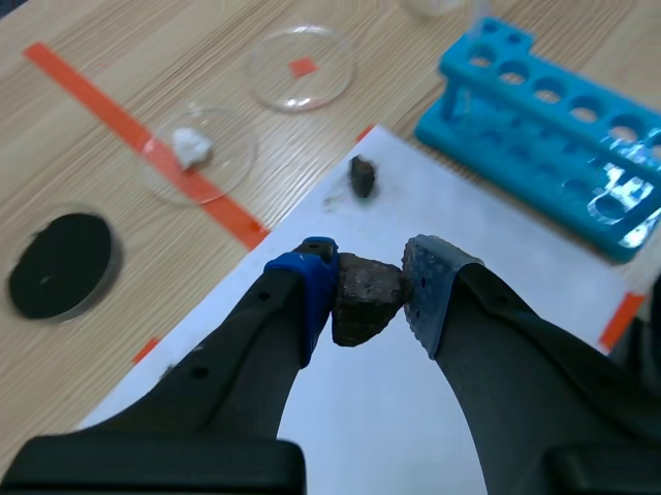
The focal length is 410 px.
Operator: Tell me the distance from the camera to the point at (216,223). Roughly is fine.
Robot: around 29 centimeters
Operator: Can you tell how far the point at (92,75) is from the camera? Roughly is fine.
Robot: around 36 centimeters
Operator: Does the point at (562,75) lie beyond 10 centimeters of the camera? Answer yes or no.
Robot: yes
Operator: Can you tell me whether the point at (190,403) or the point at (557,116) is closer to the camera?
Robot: the point at (190,403)
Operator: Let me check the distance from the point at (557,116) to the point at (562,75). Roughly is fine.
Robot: around 3 centimeters
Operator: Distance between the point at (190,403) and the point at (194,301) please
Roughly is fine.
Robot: around 21 centimeters
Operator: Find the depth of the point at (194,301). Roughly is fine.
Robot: around 27 centimeters
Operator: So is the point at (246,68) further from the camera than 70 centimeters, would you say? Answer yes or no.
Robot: no
